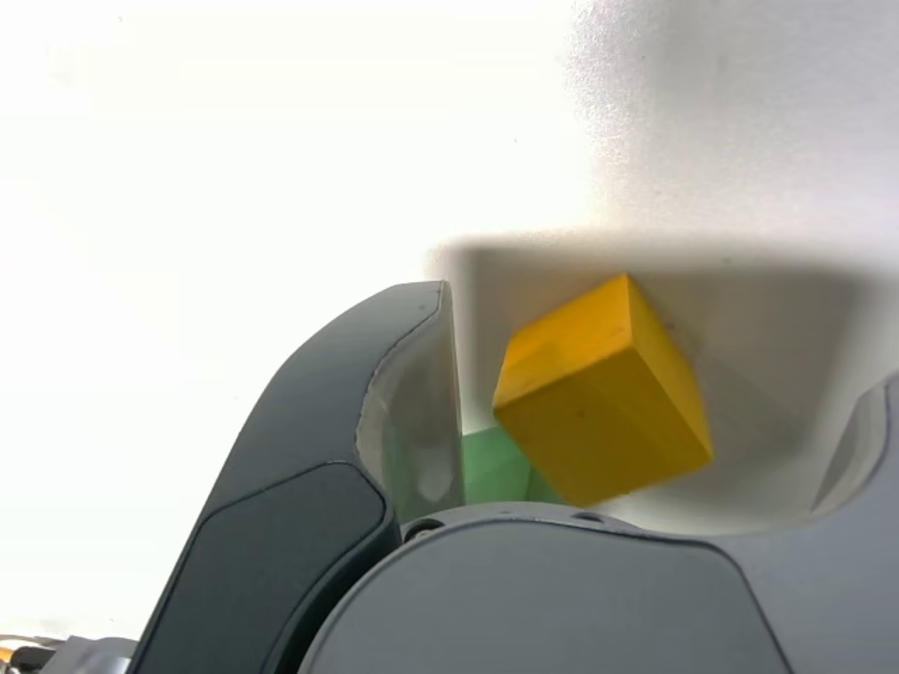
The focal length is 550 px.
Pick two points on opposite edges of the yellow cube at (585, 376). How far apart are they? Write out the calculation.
Physical size ~ 5.3 cm
Edges: (551, 313), (643, 485)
Apparent size = sqrt((643 - 551)**2 + (485 - 313)**2) = 195 px
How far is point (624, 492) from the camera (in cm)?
14.2
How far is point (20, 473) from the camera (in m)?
0.29
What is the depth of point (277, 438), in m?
0.08
